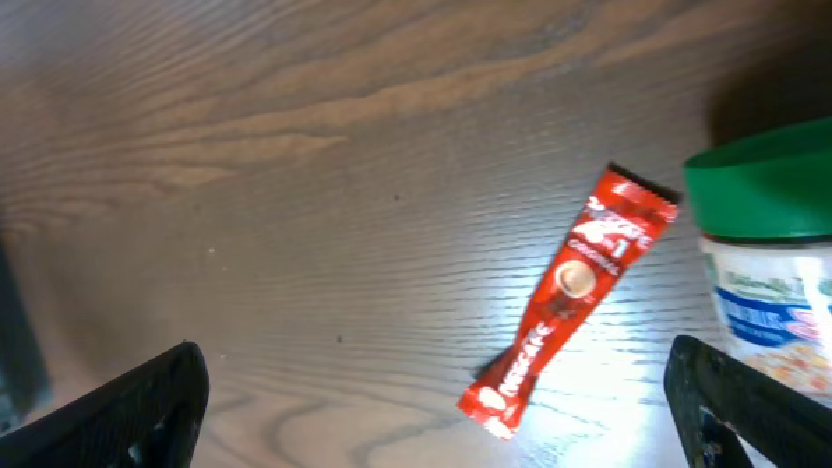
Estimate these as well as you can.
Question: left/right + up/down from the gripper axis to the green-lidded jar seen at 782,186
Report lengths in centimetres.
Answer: It's 9.5 cm right and 2.8 cm up in the gripper's frame.

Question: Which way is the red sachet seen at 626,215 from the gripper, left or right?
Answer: Pretty sure it's right.

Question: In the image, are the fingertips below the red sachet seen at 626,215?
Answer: Yes.

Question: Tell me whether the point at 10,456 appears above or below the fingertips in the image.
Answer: In the image, the point at 10,456 is below the fingertips.

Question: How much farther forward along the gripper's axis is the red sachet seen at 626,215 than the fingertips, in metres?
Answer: Estimated 0.107 m.

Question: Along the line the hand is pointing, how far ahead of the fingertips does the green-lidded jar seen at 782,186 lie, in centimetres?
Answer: Roughly 4.2 cm ahead of the tips.

